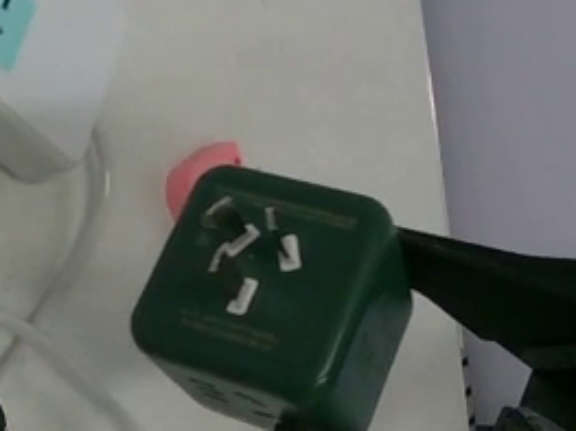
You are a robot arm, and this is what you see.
[INFO] farther-by the spot at pixel (259, 33) vs the spot at pixel (498, 318): 10.3 inches.
[INFO] the spot at pixel (507, 117) depth estimate: 31.9 inches.
[INFO] closer to camera (the spot at pixel (463, 342) vs the spot at pixel (82, 215)): The spot at pixel (82, 215).
